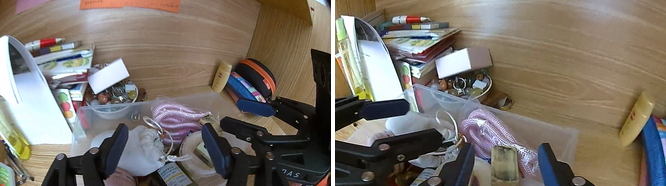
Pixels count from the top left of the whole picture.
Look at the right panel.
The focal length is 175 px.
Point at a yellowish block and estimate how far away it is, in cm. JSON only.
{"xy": [504, 164], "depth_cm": 15.0}
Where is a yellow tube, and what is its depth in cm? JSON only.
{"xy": [636, 122], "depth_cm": 22.7}
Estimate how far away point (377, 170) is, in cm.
7.6
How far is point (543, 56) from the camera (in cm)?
28.4
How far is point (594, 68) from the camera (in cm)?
26.1
